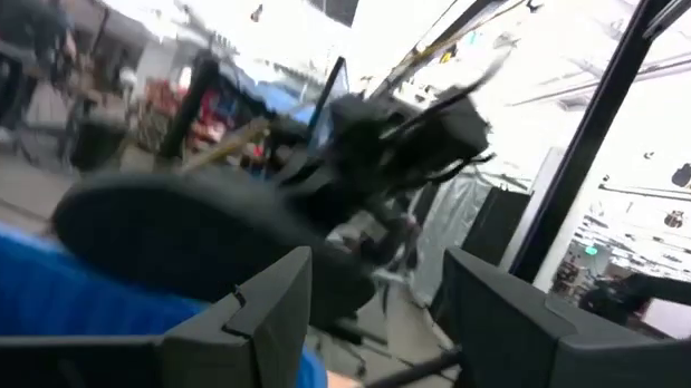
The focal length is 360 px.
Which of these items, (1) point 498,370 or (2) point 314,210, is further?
(2) point 314,210

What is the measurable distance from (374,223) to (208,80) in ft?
2.42

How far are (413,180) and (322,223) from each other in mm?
98

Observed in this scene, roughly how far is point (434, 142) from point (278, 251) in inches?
6.46

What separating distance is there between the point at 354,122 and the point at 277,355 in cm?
25.3

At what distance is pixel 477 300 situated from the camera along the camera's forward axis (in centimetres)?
8.3

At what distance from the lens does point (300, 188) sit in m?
0.31

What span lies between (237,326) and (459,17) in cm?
223.9

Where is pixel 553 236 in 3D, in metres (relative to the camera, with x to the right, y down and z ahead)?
(0.318, 0.066, 0.549)

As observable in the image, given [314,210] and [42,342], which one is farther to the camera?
[314,210]

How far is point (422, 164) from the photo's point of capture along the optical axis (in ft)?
1.10

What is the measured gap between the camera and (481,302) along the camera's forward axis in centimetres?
8.1

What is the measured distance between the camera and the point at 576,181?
1.778 ft

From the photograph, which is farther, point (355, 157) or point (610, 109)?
point (610, 109)

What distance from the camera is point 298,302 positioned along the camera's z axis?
0.276ft

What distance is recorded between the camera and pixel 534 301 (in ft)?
0.23

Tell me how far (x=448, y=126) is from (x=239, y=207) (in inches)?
7.34

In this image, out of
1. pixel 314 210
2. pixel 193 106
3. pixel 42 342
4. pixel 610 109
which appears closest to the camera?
pixel 42 342

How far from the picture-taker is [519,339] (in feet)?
0.22

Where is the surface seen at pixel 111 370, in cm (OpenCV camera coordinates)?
(-2.3, 1.7, 3.5)

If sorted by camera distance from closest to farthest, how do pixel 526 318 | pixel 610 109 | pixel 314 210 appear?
pixel 526 318, pixel 314 210, pixel 610 109

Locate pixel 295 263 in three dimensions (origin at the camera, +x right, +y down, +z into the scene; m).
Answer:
(-0.013, 0.017, 0.090)

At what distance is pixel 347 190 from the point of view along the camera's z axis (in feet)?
1.01
